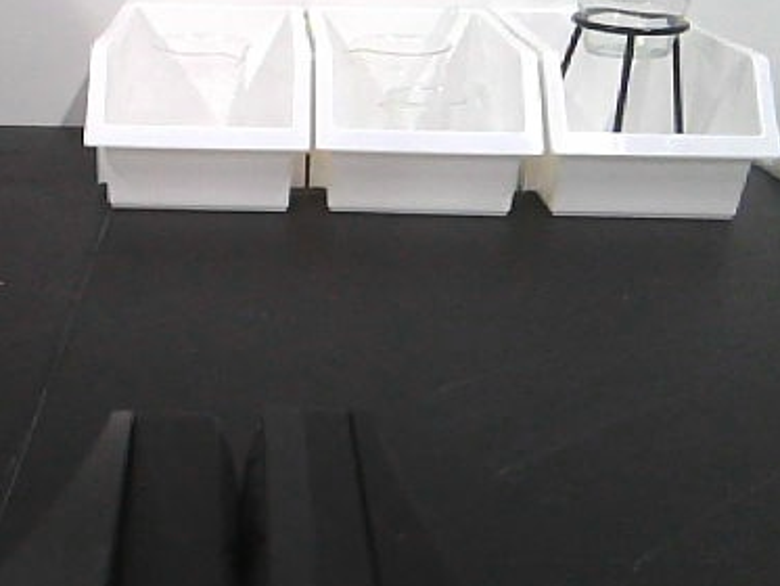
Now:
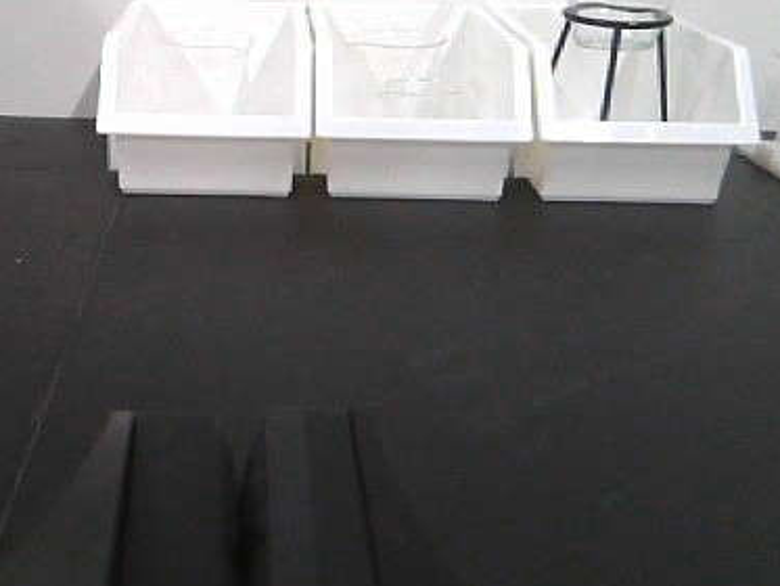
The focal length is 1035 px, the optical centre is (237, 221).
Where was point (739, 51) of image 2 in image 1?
[758, 58]
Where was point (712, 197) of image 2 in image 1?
[731, 213]
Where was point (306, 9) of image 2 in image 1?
[304, 14]
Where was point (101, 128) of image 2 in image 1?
[89, 140]
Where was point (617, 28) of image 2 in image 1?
[631, 34]
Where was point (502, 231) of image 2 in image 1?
[512, 248]
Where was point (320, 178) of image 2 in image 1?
[320, 192]
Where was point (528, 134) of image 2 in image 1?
[538, 147]
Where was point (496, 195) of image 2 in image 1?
[504, 210]
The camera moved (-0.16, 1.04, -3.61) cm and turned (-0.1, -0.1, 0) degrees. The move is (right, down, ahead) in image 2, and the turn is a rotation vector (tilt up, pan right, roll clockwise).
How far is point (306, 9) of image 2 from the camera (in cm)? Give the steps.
In image 1: (304, 14)
Lens distortion: small
Without the rotation = (304, 14) rotated by (0.1, 0.1, 0) degrees = (306, 12)
Disparity in y = 12 − 9 = 3 px, too small to triangulate
Depth by eye ≈ 88.2 cm
